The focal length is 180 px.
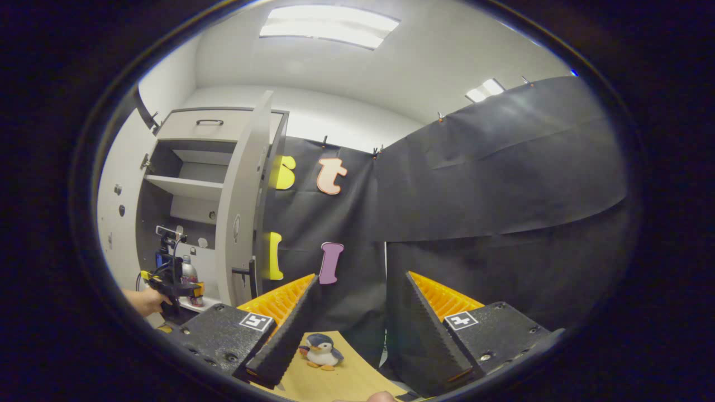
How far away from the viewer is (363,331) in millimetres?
868

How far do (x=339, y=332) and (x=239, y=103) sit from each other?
8.383ft

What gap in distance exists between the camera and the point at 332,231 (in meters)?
1.025

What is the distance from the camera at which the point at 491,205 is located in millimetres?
529

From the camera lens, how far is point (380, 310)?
0.932 metres

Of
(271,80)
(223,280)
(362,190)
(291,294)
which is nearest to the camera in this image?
(291,294)

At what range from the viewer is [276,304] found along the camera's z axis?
0.295ft

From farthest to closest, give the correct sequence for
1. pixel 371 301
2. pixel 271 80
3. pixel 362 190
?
1. pixel 271 80
2. pixel 362 190
3. pixel 371 301

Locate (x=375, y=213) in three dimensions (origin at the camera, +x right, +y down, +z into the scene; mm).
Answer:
(96, 67, 1147)

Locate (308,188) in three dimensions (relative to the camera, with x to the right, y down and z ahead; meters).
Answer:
(-0.310, -0.105, 1.051)

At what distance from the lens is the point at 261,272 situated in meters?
0.389

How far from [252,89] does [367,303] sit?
2690 millimetres

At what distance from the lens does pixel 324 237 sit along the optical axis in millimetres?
1001

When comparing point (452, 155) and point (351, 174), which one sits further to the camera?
point (351, 174)

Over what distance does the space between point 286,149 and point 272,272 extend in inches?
34.24

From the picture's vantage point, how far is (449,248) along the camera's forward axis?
67.0 cm

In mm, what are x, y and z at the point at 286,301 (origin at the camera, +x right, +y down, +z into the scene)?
(-49, 74, 97)

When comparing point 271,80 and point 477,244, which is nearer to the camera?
point 477,244

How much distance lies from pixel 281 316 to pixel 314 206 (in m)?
0.972

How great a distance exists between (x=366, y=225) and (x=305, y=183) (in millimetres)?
475

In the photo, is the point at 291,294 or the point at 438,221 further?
the point at 438,221

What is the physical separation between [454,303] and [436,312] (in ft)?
0.048

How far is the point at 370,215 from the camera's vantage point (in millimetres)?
1140
